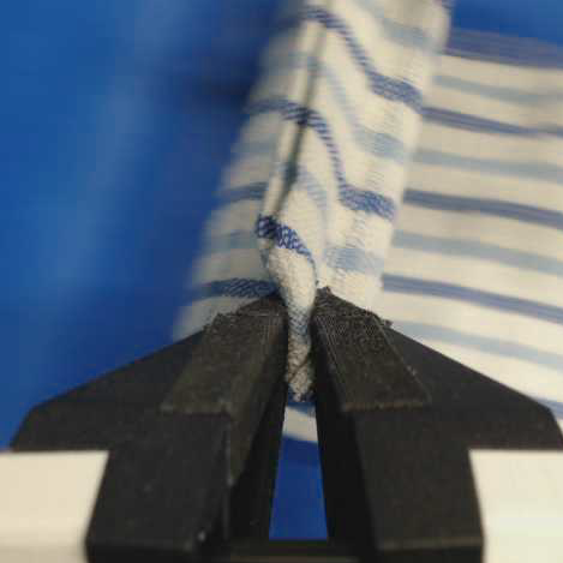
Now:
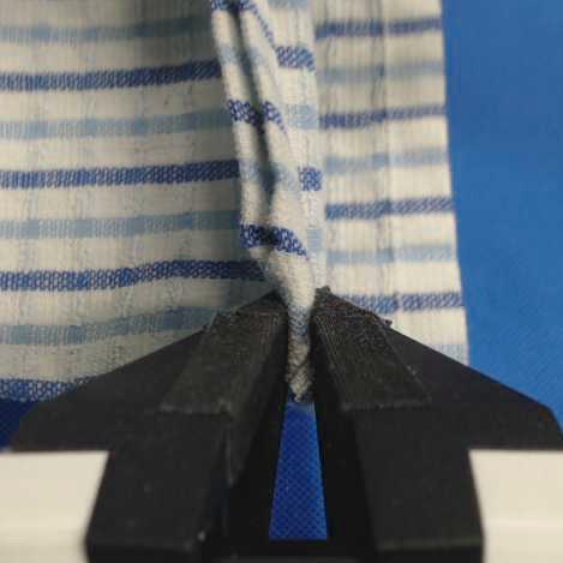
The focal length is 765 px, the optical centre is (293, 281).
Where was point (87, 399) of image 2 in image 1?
on the gripper
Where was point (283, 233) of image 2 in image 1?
moved
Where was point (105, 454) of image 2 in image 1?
on the gripper
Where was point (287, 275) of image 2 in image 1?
moved
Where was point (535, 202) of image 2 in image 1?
out of view
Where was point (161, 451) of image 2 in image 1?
on the gripper
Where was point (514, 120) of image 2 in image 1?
out of view
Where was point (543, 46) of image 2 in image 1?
out of view
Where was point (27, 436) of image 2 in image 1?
on the gripper
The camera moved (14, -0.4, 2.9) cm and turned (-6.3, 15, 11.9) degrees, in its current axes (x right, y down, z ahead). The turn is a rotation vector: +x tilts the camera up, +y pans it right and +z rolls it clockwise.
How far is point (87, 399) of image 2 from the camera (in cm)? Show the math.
Match in image 1: it moves with the camera, so can't triangulate
Depth by eye ≈ 8.6 cm
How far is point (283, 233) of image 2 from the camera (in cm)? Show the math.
Match in image 1: it moved, so can't triangulate
Depth by eye ≈ 14.8 cm
